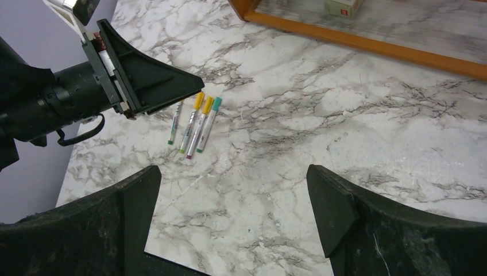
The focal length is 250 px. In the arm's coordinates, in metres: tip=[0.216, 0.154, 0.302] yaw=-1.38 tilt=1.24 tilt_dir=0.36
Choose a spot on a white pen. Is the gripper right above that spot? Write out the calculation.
White pen: pixel (203, 138)
Going straight down, the gripper lands at: (318, 202)
Offset right in the image ≈ -0.215 m
Offset up in the image ≈ 0.135 m
Image right, in the arm's axes = (cos(yaw), sin(yaw)) = (cos(-1.38), sin(-1.38)) = (0.190, -0.982)
Image up, in the arm's axes = (-sin(yaw), cos(yaw)) = (0.982, 0.190)
Move = offset right × image right + offset up × image up = -0.215 × (0.190, -0.982) + 0.135 × (0.982, 0.190) = (0.092, 0.237) m
Goal = tip + move = (0.216, 0.154) + (0.092, 0.237) = (0.308, 0.391) m
Length of the move = √(0.092² + 0.237²) = 0.254 m
Lined up (within 0.02 m)? 0.254 ≥ 0.02, so no
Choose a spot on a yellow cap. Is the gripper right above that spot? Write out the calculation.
Yellow cap: pixel (208, 103)
Going straight down, the gripper lands at: (318, 202)
Offset right in the image ≈ -0.205 m
Offset up in the image ≈ 0.212 m
Image right, in the arm's axes = (cos(yaw), sin(yaw)) = (cos(-1.38), sin(-1.38)) = (0.190, -0.982)
Image up, in the arm's axes = (-sin(yaw), cos(yaw)) = (0.982, 0.190)
Move = offset right × image right + offset up × image up = -0.205 × (0.190, -0.982) + 0.212 × (0.982, 0.190) = (0.169, 0.242) m
Goal = tip + move = (0.216, 0.154) + (0.169, 0.242) = (0.385, 0.396) m
Length of the move = √(0.169² + 0.242²) = 0.295 m
Lined up (within 0.02 m)? 0.295 ≥ 0.02, so no
